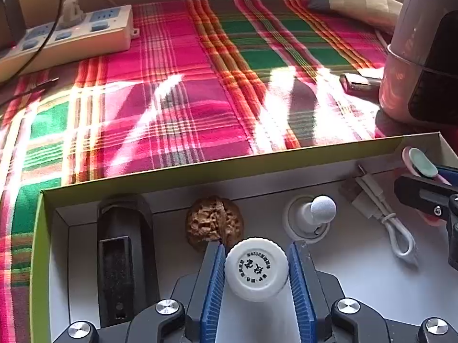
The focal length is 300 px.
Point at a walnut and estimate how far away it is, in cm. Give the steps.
Pixel: (214, 220)
Opposite edges: (185, 225), (243, 219)
Span in the image = sqrt((243 - 185)**2 + (225 - 219)**2) = 58 px
Actual span ~ 2.7 cm
Distance from the camera = focal length * actual span / span in the image = 300 * 2.7 / 58 = 14.0 cm
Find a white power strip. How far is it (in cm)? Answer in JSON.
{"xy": [82, 45], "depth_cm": 23.2}
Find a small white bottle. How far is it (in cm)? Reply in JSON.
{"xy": [256, 270], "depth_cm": 11.5}
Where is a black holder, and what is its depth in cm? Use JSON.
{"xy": [122, 247], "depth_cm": 11.7}
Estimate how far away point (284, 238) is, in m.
0.15
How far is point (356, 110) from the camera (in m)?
0.23
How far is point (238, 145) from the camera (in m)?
0.19
